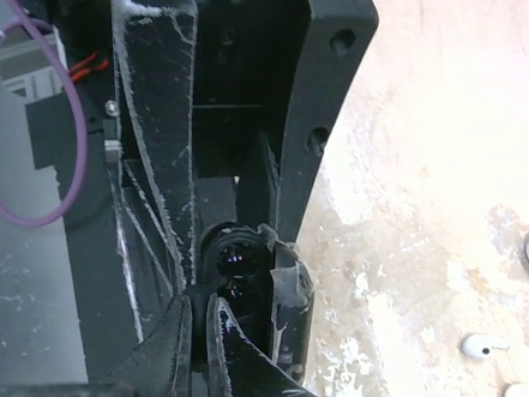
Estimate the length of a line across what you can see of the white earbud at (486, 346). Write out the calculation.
Physical size ~ 3.4 cm
Opposite edges: (461, 346), (509, 346)
Apparent size = 509 - 461 = 48 px
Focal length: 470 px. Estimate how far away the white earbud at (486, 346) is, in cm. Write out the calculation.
Depth = focal length * physical size / apparent size = 470 * 3.4 / 48 = 33.3 cm
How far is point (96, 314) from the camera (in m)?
0.38
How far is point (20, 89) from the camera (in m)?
0.43
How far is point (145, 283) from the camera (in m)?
0.38
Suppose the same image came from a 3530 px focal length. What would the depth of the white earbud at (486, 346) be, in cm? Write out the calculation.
Depth = focal length * physical size / apparent size = 3530 * 3.4 / 48 = 250.0 cm
